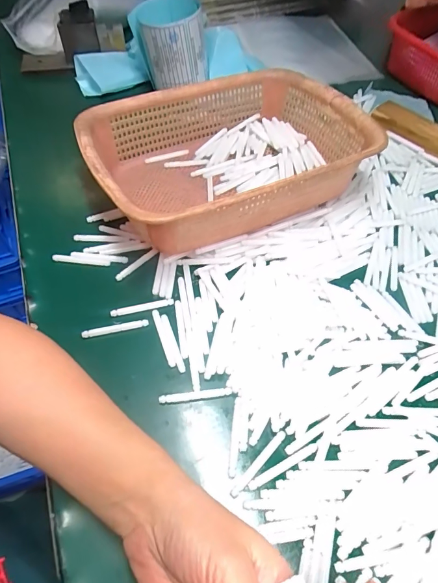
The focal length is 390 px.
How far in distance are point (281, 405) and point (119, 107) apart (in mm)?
358

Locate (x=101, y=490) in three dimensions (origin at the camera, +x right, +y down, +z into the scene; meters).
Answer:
(-0.070, 0.119, 0.231)

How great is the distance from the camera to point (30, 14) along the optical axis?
1.979ft

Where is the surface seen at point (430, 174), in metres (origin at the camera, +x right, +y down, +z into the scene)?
(0.254, -0.140, 0.463)

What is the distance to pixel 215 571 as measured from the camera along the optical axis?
183mm

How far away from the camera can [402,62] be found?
573 mm

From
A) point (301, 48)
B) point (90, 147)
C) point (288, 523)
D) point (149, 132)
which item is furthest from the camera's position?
point (301, 48)

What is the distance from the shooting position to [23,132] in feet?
1.936

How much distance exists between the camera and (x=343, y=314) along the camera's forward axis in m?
0.352

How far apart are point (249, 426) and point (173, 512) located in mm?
104

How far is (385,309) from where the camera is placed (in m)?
0.360

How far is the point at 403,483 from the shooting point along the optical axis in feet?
0.888

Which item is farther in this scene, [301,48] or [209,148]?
[301,48]

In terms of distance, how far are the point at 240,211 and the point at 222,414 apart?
0.181m

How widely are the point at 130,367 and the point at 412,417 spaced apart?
0.755 feet

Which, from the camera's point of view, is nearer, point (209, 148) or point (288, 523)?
point (288, 523)

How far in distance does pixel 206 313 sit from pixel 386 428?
0.175 metres

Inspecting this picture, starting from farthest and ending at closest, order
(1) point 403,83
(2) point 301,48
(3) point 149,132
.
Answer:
(2) point 301,48, (1) point 403,83, (3) point 149,132

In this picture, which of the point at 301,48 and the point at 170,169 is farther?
the point at 301,48

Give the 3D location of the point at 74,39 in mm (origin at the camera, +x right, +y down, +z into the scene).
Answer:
(-221, -385, 588)

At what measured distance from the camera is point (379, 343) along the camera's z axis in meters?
0.336

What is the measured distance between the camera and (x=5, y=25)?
57.9 cm

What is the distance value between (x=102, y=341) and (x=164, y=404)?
0.083 metres
